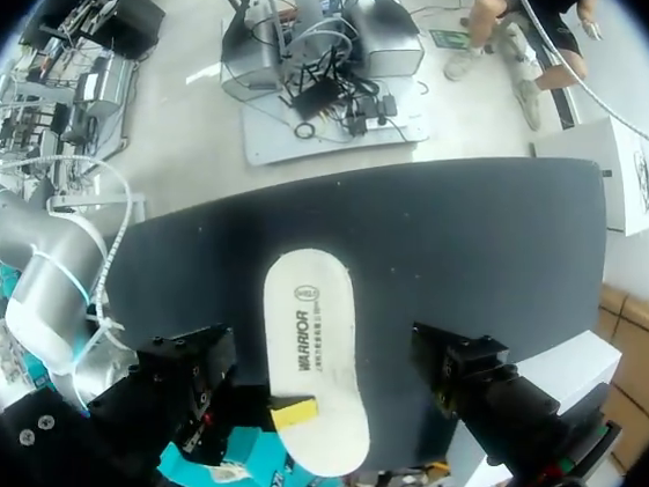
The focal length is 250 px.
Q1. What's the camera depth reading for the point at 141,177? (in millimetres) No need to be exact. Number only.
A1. 1171

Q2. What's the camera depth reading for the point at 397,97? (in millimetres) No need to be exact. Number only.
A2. 860

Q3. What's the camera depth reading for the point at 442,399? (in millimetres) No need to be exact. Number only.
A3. 67

